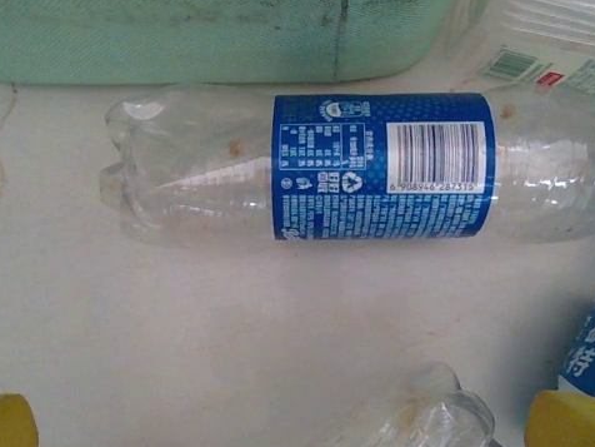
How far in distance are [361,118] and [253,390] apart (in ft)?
0.42

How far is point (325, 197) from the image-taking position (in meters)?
0.17

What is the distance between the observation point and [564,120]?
18.0cm

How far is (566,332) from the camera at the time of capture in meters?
0.22

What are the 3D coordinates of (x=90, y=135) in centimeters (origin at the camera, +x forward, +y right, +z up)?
(23.5, -10.1, 4.3)

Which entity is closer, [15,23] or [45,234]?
[15,23]

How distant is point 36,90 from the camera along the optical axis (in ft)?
0.78

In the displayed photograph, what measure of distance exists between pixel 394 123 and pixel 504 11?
5.7 cm

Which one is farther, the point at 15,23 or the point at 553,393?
the point at 15,23

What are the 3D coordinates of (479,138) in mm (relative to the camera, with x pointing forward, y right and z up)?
(170, 61, 29)

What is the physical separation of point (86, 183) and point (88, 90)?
0.05 m

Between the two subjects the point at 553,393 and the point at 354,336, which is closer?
the point at 553,393

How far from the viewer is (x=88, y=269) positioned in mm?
228

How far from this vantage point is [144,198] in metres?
0.17

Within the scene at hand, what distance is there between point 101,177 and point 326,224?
8.4 centimetres

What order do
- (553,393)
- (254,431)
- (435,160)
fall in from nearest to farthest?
(553,393) < (435,160) < (254,431)

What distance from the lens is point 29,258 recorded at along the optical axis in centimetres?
22.9

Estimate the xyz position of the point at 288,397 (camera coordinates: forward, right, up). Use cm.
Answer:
(21.9, -0.4, -7.8)

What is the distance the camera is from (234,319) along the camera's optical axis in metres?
0.22

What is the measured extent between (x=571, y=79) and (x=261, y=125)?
4.68 inches

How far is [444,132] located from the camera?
0.560 feet

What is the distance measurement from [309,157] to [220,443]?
0.448 ft

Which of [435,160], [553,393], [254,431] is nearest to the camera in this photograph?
[553,393]
